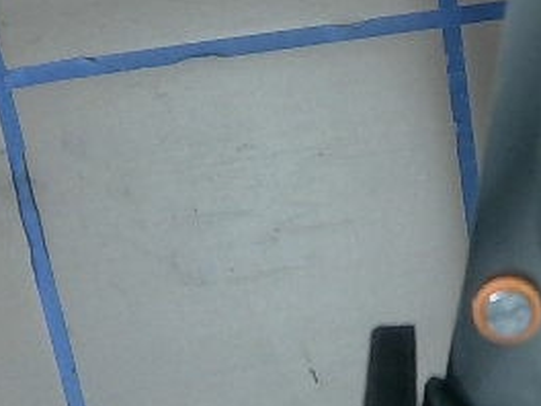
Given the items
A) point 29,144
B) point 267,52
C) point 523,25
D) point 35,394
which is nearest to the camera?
point 523,25

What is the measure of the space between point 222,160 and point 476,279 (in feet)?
1.262

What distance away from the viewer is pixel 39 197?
0.542 metres

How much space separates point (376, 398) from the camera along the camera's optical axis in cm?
13.7

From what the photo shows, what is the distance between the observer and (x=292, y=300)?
0.543 metres

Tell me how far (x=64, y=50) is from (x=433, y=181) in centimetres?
20.7

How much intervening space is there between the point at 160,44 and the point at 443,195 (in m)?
0.171

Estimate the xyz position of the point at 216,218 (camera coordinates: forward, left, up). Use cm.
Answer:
(53.4, 2.9, -0.8)

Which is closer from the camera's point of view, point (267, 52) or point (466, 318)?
point (466, 318)

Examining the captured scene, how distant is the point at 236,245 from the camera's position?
0.537m

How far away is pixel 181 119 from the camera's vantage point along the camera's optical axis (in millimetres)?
518

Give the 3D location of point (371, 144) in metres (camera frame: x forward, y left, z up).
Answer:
(0.510, -0.054, 0.031)

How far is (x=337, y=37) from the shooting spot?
0.494 m

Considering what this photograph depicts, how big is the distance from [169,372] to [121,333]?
3.5 cm

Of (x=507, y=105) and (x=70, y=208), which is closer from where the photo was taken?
(x=507, y=105)

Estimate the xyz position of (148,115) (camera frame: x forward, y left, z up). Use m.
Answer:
(0.520, 0.064, 0.047)

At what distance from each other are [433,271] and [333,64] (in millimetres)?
129

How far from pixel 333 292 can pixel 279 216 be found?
0.174 ft

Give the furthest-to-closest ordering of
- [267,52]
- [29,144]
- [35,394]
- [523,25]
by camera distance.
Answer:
[35,394] → [29,144] → [267,52] → [523,25]

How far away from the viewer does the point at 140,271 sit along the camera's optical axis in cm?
54.9

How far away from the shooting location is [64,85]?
1.708ft

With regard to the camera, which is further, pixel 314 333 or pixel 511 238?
pixel 314 333

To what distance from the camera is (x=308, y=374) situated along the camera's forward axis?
55.6cm
